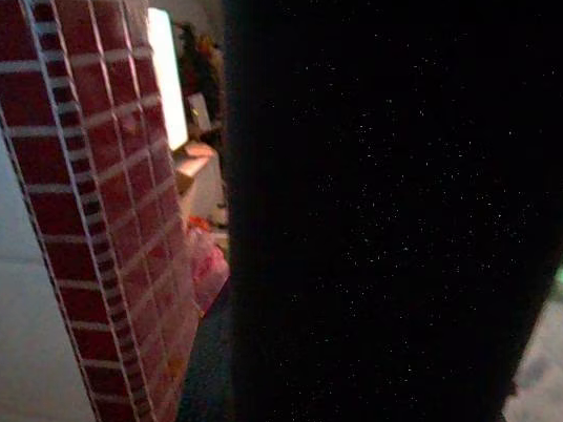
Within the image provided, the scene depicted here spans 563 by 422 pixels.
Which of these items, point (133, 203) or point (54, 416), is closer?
point (133, 203)

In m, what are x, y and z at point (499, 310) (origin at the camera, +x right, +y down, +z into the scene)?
(0.029, 0.013, 0.057)

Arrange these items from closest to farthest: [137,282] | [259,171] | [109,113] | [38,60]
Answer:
1. [259,171]
2. [38,60]
3. [109,113]
4. [137,282]

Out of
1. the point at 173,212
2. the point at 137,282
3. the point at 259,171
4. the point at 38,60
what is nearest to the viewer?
the point at 259,171

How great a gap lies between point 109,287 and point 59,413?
0.202m

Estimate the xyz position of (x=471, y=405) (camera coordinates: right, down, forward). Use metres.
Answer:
(0.026, 0.027, 0.060)

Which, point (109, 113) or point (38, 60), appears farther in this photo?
point (109, 113)

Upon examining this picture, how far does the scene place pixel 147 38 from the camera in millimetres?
399

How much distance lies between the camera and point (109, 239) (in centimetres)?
35.0

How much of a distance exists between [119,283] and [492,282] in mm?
360

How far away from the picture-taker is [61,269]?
0.361m

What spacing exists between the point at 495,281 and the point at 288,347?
2.9cm

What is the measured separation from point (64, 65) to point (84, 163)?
0.228 ft

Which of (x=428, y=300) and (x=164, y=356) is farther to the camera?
(x=164, y=356)

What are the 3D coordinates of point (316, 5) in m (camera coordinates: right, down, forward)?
(0.004, -0.026, 0.054)

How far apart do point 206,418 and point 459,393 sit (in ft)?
0.125

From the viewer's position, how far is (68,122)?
0.299 m

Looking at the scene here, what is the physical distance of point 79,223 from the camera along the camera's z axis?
334 millimetres

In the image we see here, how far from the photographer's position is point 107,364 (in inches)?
15.94

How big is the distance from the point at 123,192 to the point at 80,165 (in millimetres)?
57

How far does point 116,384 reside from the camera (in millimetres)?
416

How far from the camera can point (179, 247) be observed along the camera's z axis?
0.490 metres

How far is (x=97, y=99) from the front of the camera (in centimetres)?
32.4
